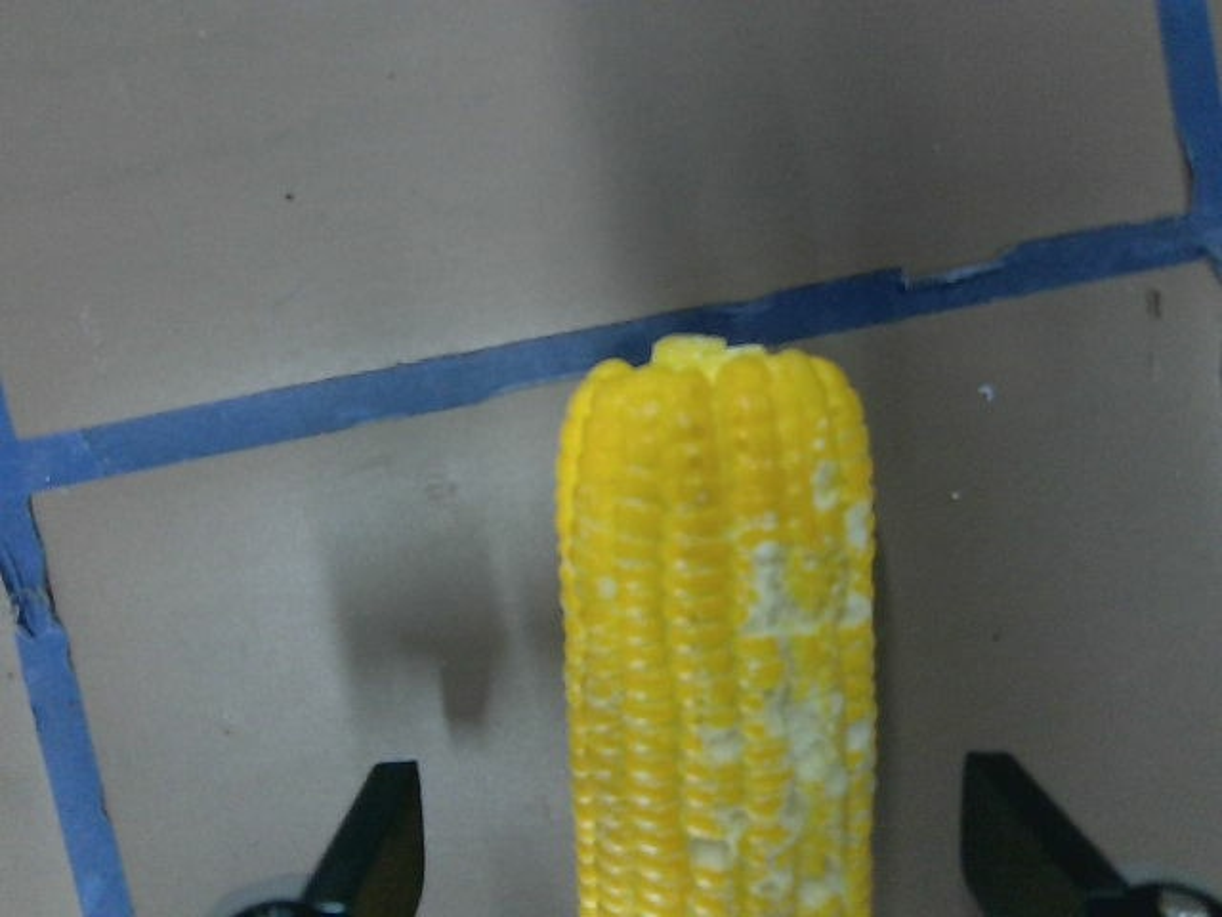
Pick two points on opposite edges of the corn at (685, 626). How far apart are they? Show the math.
Actual size ≈ 4.6 cm
Opposite edges: (566, 626), (871, 626)
Apparent size = 871 - 566 = 305 px
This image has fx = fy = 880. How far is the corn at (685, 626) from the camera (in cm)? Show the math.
Depth = focal length · actual size / apparent size = 880 · 4.6 / 305 = 13.3 cm
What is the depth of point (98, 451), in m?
0.17
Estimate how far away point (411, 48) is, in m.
0.16
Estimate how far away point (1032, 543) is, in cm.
17.1
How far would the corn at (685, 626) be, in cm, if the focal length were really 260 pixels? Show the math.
Depth = focal length · actual size / apparent size = 260 · 4.6 / 305 = 3.9 cm
